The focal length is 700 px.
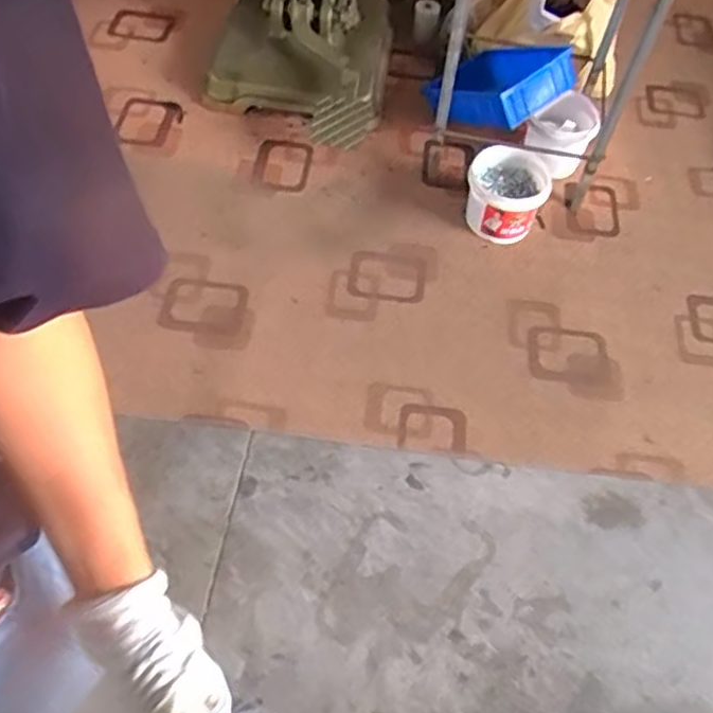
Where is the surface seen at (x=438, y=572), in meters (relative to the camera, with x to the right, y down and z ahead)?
(0.147, 0.387, 1.259)

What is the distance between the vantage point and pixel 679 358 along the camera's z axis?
1.495 m

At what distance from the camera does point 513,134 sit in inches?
64.98

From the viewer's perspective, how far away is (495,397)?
1.453 metres

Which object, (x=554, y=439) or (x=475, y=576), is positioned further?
(x=554, y=439)

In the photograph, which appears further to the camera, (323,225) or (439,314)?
(323,225)

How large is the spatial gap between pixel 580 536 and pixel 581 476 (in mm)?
121

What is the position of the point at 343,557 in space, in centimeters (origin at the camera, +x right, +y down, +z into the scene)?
(-2.1, 36.1, 127.1)

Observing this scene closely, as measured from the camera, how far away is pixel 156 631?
16.17 inches

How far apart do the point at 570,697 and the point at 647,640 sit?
169 millimetres

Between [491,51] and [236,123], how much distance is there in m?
0.685

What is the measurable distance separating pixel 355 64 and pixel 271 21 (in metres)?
0.240

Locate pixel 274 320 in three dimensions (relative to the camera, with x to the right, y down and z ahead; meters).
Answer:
(-0.173, -0.078, 1.526)

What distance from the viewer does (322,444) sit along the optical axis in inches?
54.14

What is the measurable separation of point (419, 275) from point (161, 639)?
1258 millimetres

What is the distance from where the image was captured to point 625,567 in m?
1.263

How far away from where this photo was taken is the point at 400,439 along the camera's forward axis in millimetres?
1408

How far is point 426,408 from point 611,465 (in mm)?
386

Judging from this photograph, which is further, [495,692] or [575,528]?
[575,528]

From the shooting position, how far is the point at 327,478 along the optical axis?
52.95 inches

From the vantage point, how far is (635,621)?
1.207m

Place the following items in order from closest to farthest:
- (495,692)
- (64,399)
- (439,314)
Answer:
(64,399) < (495,692) < (439,314)

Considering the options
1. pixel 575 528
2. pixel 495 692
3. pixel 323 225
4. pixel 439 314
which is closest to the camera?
pixel 495 692
